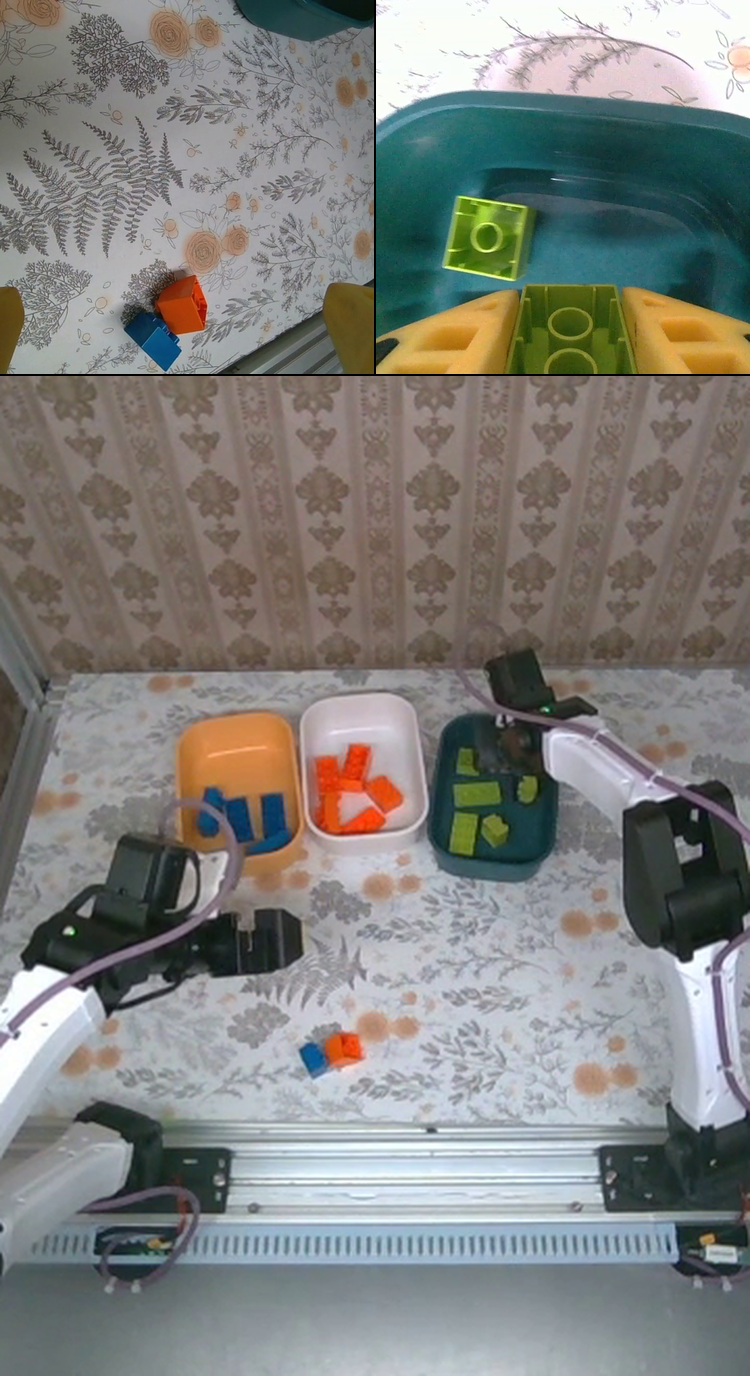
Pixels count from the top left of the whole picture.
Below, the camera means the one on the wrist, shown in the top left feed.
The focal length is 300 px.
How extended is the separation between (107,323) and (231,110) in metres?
0.219

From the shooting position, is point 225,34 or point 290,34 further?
point 290,34

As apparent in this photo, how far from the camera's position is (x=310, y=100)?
0.365 meters

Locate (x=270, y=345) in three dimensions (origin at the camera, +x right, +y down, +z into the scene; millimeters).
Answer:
(86, 165, 320)

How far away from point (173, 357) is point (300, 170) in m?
0.239

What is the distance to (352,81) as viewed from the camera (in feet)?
1.363

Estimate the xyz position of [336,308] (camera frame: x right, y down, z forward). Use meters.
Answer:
(0.043, 0.035, 0.090)

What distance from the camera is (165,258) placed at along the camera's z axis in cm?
25.5

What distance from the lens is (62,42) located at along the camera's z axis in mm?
213

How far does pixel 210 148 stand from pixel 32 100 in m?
0.154

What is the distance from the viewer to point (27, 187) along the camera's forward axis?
198 millimetres

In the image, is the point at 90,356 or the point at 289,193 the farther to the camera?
the point at 289,193

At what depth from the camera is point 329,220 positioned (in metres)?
0.380

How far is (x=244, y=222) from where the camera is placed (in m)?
0.304

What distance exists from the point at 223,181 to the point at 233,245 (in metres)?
0.063

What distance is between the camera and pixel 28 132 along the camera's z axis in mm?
199

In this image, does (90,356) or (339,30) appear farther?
(339,30)
